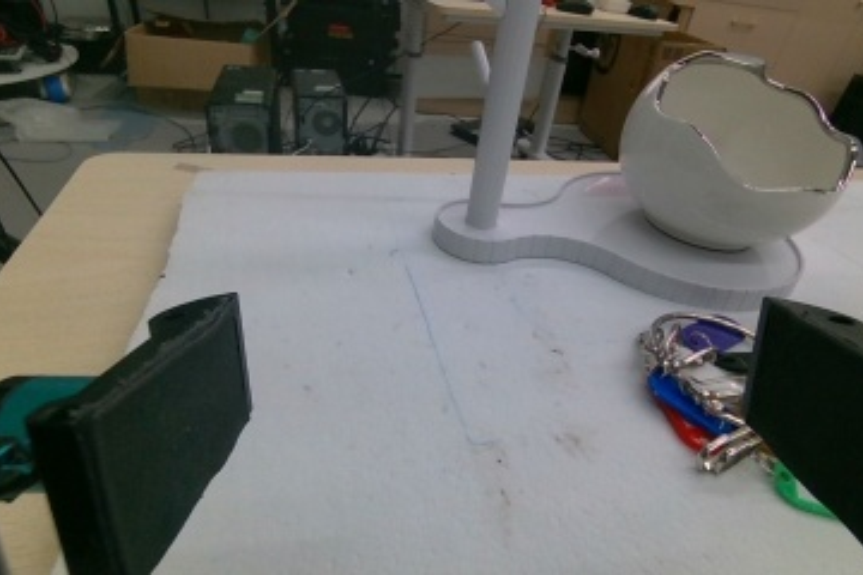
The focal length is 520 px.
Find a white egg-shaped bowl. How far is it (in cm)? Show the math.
Location: (713, 197)
Edge pixels: (638, 96), (816, 218)
Size in pixels = √((816 − 638)² + (218 − 96)²) = 216 px
Actual size ≈ 12.6 cm
Distance from the camera = focal length × actual size / size in pixels = 520 × 12.6 / 216 = 30.3 cm
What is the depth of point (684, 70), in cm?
33.7
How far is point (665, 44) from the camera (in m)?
2.10
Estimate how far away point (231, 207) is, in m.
0.34
